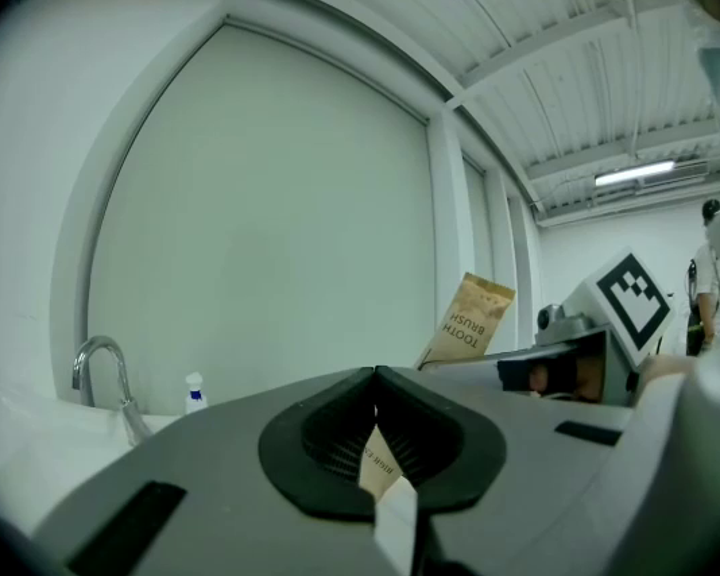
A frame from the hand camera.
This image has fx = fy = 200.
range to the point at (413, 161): 110.4 cm
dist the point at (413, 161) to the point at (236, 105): 99.3 cm
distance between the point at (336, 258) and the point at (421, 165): 91.4 cm
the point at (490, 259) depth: 157.8 cm
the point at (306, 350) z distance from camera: 69.0 cm
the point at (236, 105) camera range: 54.6 cm
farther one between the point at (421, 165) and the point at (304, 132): the point at (421, 165)
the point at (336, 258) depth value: 77.9 cm
